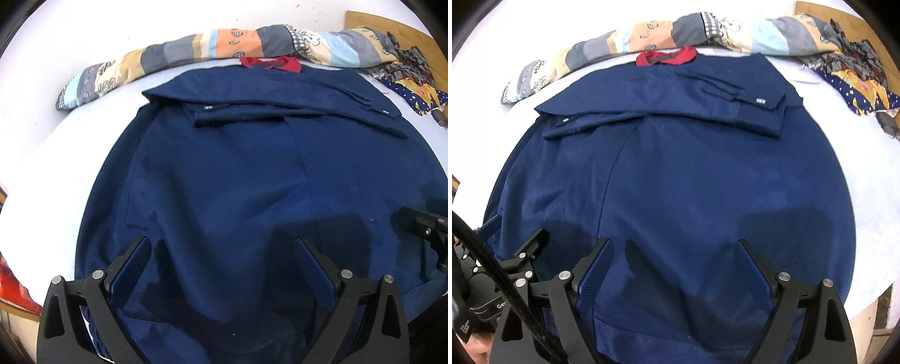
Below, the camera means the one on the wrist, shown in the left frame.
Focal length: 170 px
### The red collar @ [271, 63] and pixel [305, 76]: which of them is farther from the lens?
the red collar @ [271, 63]

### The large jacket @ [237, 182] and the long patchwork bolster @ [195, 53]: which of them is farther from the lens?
the long patchwork bolster

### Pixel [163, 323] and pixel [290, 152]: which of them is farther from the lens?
pixel [290, 152]

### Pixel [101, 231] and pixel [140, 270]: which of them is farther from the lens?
pixel [101, 231]

